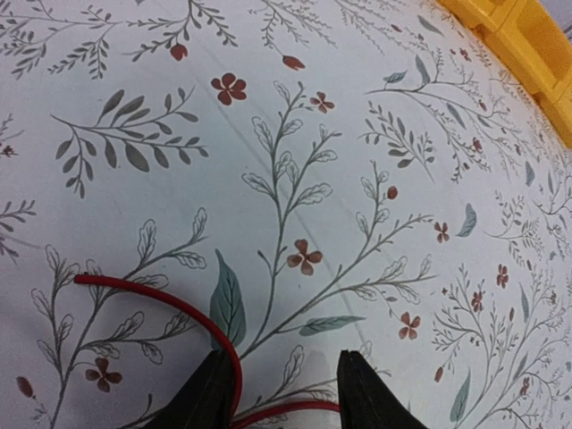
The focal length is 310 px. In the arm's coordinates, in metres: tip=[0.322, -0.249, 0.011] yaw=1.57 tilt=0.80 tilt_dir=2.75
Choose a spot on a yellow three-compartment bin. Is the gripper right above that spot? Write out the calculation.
Yellow three-compartment bin: at (517, 29)
Going straight down, the gripper lands at: (273, 358)
Error right in the picture ≈ 0.248 m
Error up in the picture ≈ 0.265 m
Picture right, in the arm's axes = (cos(yaw), sin(yaw)) = (cos(1.57), sin(1.57)) = (0.001, 1.000)
Picture up, in the arm's axes = (-sin(yaw), cos(yaw)) = (-1.000, 0.001)
Move = error right × picture right + error up × picture up = 0.248 × (0.001, 1.000) + 0.265 × (-1.000, 0.001) = (-0.265, 0.248) m
Goal = tip + move = (0.322, -0.249) + (-0.265, 0.248) = (0.057, -0.001) m
Distance to move = √((-0.265)² + 0.248²) = 0.363 m
Lined up (within 0.02 m)? 0.363 ≥ 0.02, so no
